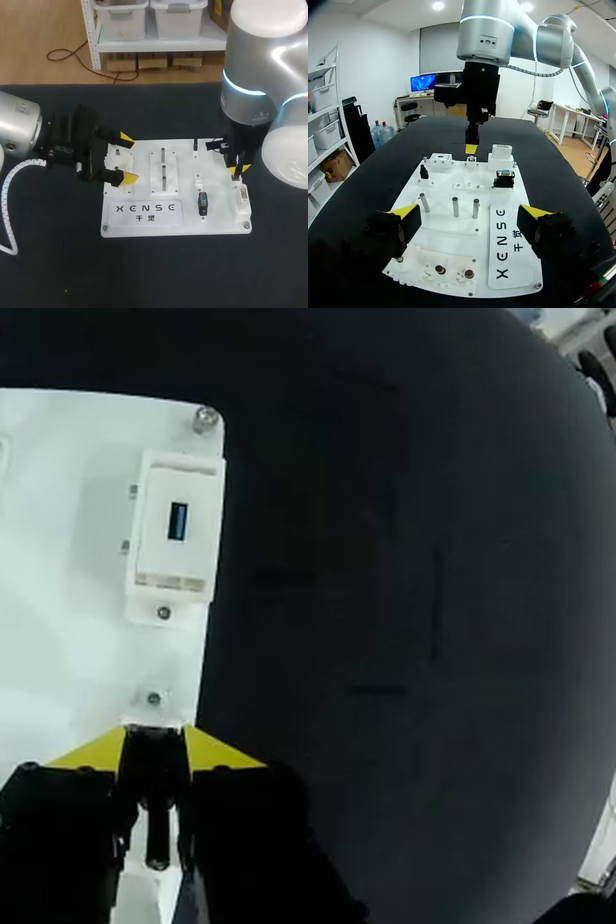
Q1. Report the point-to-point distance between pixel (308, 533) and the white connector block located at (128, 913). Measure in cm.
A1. The actual distance between pixel (308, 533) and the white connector block located at (128, 913) is close to 15.5 cm.

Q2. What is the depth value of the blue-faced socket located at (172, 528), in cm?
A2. Seen from the camera, the blue-faced socket located at (172, 528) lies at a depth of 11.9 cm.

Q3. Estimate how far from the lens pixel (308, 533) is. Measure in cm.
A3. The range from the camera to pixel (308, 533) is 16.8 cm.

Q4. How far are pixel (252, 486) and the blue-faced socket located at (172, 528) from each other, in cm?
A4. The blue-faced socket located at (172, 528) lies at a distance from pixel (252, 486) of about 5.1 cm.

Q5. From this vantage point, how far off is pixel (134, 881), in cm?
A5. Measured from the camera, pixel (134, 881) is 10.6 cm away.

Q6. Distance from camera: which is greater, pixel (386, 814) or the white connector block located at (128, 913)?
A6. Ranking pixel (386, 814) and the white connector block located at (128, 913) by depth, the farther comes out as pixel (386, 814).

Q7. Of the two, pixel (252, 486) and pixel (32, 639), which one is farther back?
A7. From the camera's viewpoint, the farther of pixel (252, 486) and pixel (32, 639) is pixel (252, 486).

